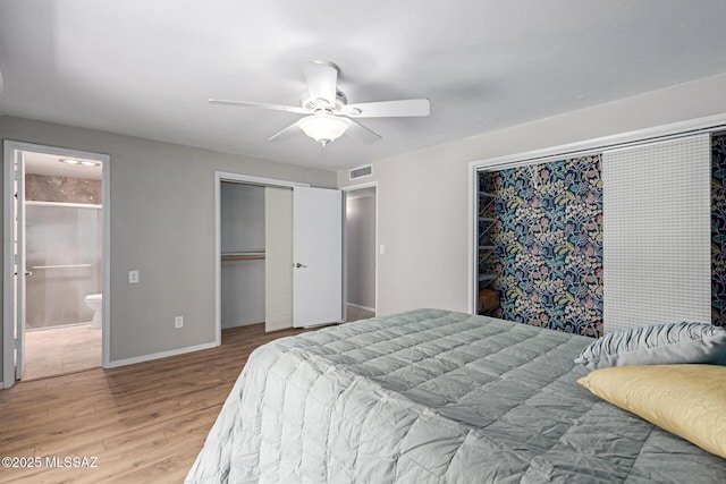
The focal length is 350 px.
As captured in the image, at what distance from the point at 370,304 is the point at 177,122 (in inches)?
170

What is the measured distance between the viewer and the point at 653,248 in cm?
253

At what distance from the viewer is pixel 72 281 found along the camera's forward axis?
519 cm

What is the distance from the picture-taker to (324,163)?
15.7 ft

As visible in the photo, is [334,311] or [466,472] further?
[334,311]

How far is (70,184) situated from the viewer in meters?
5.21

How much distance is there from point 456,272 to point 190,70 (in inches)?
115

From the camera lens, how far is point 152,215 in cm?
369

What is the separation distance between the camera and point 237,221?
515 cm

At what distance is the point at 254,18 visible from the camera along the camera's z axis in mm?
1657

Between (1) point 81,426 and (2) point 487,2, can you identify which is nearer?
(2) point 487,2

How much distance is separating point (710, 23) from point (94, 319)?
22.1 feet

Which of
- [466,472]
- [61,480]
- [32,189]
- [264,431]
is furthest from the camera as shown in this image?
[32,189]

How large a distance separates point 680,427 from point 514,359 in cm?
70

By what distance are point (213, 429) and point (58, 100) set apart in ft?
8.94

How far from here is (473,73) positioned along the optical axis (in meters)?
2.20

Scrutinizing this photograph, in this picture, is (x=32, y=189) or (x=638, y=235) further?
(x=32, y=189)

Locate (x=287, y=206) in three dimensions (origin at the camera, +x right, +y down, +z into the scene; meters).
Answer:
(-1.06, -0.49, 4.85)

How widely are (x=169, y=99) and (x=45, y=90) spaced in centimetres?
81

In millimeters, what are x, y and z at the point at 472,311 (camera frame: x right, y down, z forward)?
(1110, 702, 3502)

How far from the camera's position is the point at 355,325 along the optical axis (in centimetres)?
215

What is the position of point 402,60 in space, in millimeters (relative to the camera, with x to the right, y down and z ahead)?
(231, -1072, 2039)

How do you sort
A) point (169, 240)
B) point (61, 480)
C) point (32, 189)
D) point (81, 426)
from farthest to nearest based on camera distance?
point (32, 189), point (169, 240), point (81, 426), point (61, 480)
